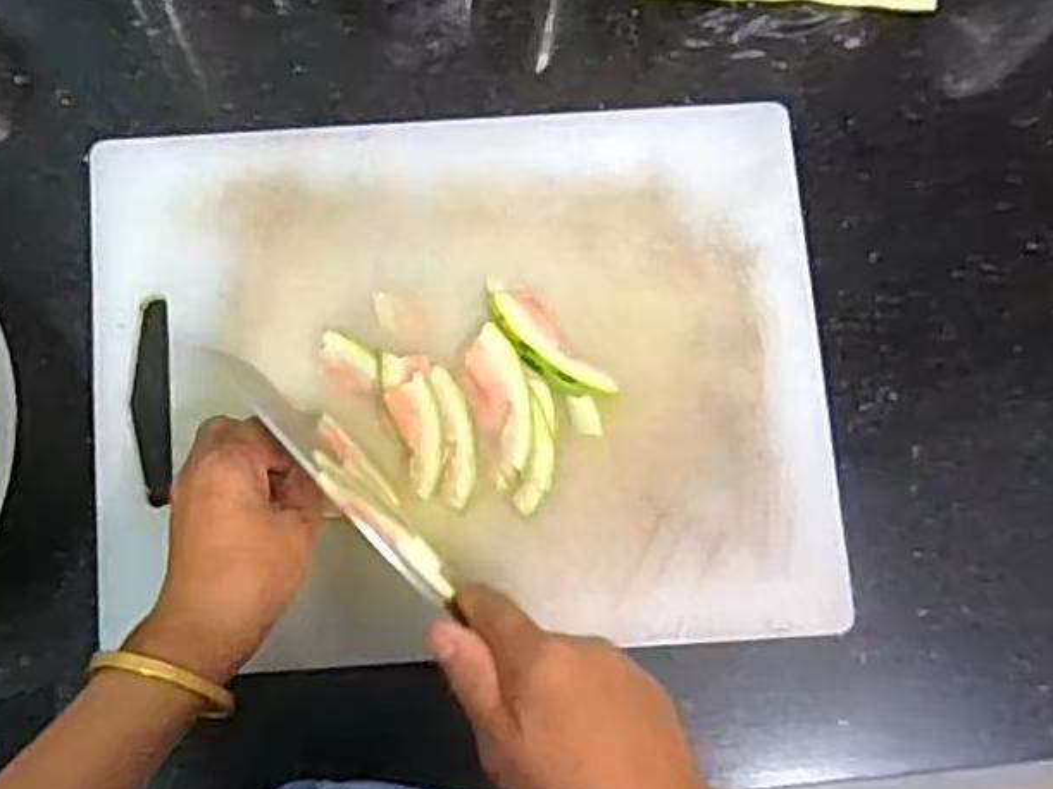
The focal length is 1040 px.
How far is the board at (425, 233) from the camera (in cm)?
55.1
